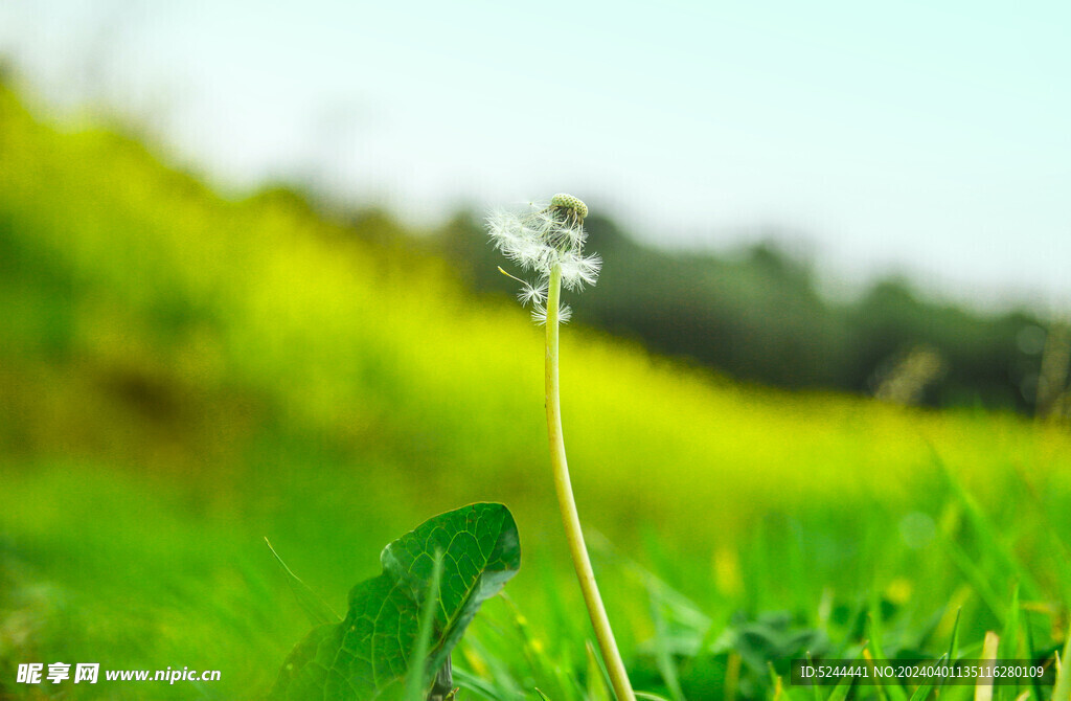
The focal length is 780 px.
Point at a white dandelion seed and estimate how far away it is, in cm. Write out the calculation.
Pixel: (546, 250)
Opposite edges: (532, 205), (569, 317)
Apparent span = √((569 - 532)² + (317 - 205)²) = 118 px
Physical span ≈ 3.0 cm
Distance = focal length · physical span / apparent span = 780 · 3.0 / 118 = 19.8 cm
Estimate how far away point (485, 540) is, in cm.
19.8
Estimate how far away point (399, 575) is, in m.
0.200
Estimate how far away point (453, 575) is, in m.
0.200
